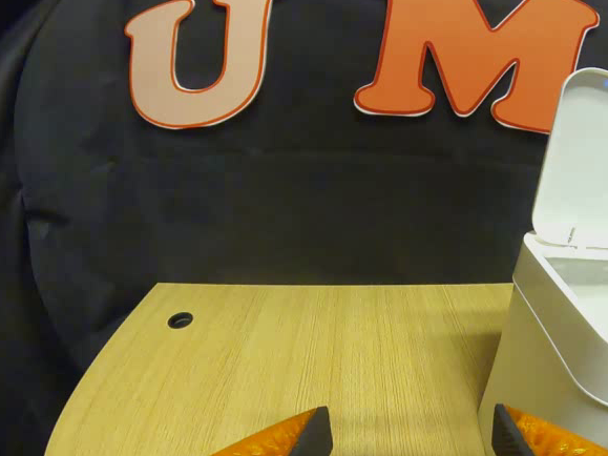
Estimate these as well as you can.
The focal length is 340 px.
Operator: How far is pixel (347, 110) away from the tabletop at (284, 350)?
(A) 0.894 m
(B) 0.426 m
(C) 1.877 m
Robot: (B) 0.426 m
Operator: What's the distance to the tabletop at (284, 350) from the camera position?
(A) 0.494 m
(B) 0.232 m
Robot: (A) 0.494 m
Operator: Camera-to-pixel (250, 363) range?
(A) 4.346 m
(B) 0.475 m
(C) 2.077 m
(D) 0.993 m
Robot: (B) 0.475 m
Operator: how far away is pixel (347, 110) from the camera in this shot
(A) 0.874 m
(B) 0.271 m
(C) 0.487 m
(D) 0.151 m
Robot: (C) 0.487 m
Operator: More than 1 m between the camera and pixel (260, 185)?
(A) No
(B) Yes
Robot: (A) No
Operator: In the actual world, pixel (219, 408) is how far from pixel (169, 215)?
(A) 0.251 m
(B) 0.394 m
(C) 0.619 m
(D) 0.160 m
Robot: (B) 0.394 m
